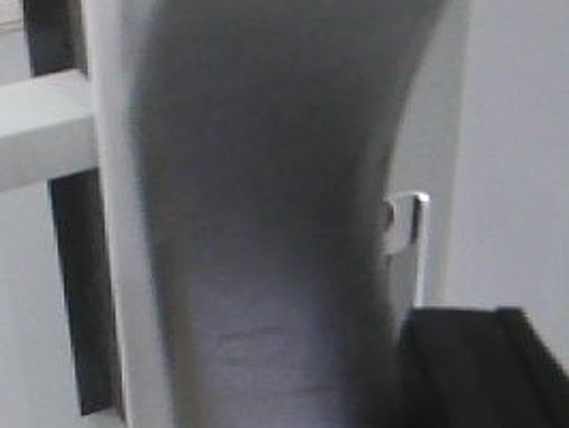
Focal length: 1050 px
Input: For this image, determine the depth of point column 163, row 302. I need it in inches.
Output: roughly 4 inches
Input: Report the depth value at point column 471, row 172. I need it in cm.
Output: roughly 31 centimetres
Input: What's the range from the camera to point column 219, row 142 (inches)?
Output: roughly 3 inches
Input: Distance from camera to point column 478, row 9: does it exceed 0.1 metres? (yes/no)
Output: yes
